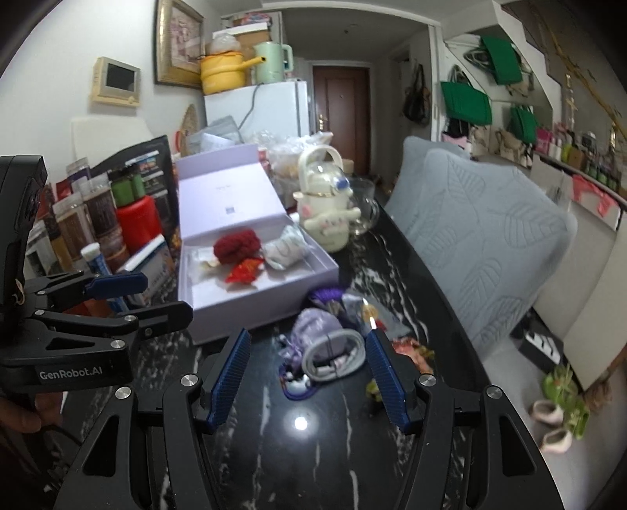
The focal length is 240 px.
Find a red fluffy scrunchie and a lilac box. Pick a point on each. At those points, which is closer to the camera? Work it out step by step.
Red fluffy scrunchie: at (231, 248), depth: about 37.4 cm
Lilac box: at (227, 193), depth: about 50.8 cm
Compare the depths: 37.4 < 50.8
Answer: red fluffy scrunchie
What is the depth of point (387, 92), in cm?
257.9
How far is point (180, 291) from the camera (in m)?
0.30
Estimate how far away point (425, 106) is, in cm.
160.9
